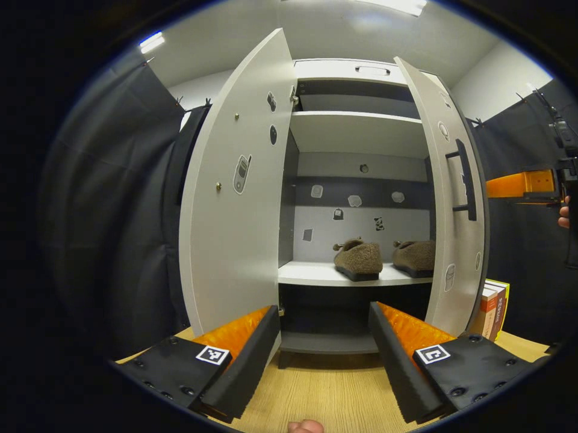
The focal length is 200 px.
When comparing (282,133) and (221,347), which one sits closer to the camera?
(221,347)

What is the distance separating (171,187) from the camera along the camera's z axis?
85.1 cm

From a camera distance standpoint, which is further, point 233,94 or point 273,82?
point 273,82

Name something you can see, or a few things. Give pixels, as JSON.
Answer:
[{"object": "wooden table", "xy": [324, 391]}]

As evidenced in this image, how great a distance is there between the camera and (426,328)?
2.99 inches

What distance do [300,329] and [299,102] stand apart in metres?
0.800

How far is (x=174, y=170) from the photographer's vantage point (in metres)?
0.868

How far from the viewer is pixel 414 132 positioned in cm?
42.4

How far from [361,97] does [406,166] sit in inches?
13.16

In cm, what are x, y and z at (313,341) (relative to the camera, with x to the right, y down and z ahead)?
(4.3, 34.2, 36.8)

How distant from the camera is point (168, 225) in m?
0.828

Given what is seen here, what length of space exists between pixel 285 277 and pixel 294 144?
45.7 centimetres

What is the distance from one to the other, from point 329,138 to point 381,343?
0.609m

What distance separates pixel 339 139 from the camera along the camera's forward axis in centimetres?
55.5

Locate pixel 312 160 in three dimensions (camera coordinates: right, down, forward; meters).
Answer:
(0.081, -0.233, 0.671)

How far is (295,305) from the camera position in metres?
0.618

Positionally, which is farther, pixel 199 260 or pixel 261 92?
pixel 261 92

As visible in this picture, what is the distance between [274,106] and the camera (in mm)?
310
